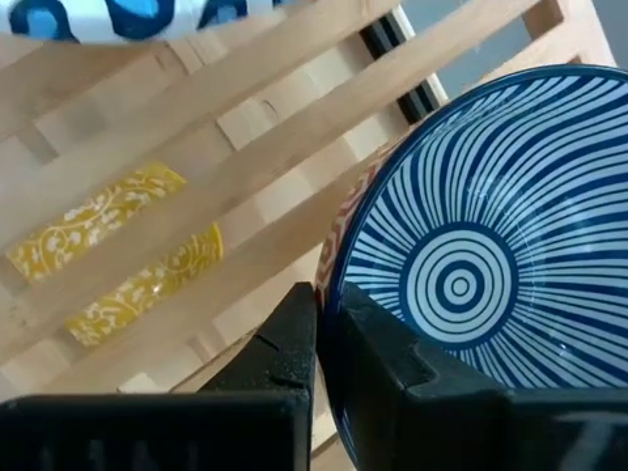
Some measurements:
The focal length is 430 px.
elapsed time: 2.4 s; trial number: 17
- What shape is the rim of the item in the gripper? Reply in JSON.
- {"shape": "round"}
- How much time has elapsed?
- 2.4 s
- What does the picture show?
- A gripper holds a striped bowl by its edge over a slatted wooden structure, with a yellow-and-white patterned item visible between the slats.
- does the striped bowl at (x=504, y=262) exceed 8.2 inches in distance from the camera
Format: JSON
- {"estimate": false}
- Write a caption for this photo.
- A black gripper grasps the rim of a blue-and-white striped bowl above wooden slats.
